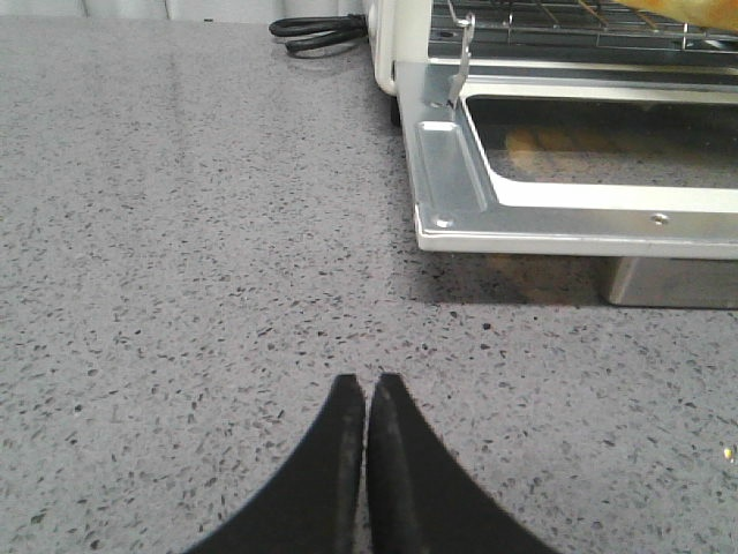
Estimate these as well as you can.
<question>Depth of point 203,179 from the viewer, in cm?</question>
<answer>Around 28.6 cm.</answer>
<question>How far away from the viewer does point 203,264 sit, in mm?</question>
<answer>Around 226 mm.</answer>
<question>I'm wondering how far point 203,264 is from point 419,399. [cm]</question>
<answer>Around 10.5 cm.</answer>
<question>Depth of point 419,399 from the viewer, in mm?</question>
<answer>Around 173 mm.</answer>
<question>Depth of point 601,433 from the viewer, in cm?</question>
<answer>Around 16.5 cm.</answer>
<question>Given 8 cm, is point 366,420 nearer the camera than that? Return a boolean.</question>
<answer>False</answer>
